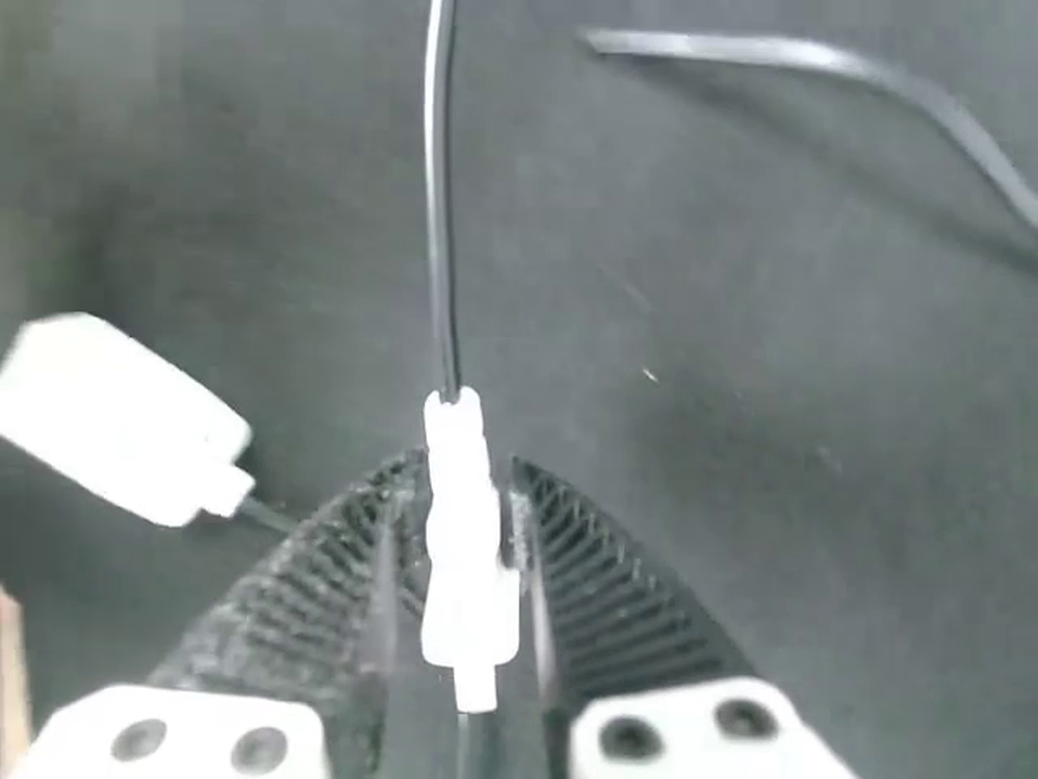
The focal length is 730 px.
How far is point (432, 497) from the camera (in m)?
0.121
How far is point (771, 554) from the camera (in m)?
0.190
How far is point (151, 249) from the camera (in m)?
0.177
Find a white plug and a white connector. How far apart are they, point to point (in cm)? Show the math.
White plug: pixel (91, 401), depth ≈ 17.6 cm
White connector: pixel (471, 624), depth ≈ 12.1 cm
Gap in the image plane ≈ 9.9 cm
Depth gap = 17.6 - 12.1 = 5.5 cm
Total distance = √(gap in the image plane² + depth gap²) = √(9.9² + 5.5²) = 11.3 cm
